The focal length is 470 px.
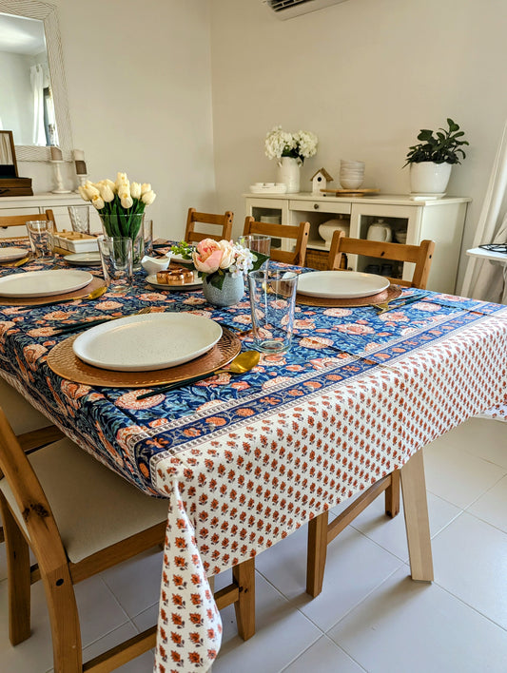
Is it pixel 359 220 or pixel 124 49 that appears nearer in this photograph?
pixel 359 220

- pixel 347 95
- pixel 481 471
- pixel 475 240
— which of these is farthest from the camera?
pixel 347 95

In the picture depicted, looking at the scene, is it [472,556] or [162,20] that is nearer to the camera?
[472,556]

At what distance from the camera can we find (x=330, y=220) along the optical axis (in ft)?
9.78

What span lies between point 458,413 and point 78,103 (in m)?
3.44

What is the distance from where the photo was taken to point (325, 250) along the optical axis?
2848 millimetres

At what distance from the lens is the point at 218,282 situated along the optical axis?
116cm

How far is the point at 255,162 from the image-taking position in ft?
12.2

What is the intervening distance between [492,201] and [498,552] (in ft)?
5.49

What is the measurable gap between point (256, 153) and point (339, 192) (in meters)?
1.20

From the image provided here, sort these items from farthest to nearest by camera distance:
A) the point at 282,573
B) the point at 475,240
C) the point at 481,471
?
the point at 475,240
the point at 481,471
the point at 282,573

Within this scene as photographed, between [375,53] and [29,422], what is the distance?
9.15ft

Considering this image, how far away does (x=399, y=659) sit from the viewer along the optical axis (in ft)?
3.48

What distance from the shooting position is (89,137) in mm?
3443

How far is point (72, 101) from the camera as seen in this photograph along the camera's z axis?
3.30 meters

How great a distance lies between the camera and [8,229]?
9.87 feet

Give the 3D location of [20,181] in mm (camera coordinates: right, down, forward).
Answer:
(-1509, -1007, 3021)

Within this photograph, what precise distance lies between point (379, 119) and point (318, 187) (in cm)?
53

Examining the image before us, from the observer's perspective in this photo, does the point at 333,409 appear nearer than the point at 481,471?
Yes

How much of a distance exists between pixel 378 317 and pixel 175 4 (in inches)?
145

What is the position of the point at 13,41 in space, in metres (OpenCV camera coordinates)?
(-1.57, -1.94, 3.06)

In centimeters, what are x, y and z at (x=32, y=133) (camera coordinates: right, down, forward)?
(-153, -141, 324)

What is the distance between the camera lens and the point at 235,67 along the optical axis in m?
3.71
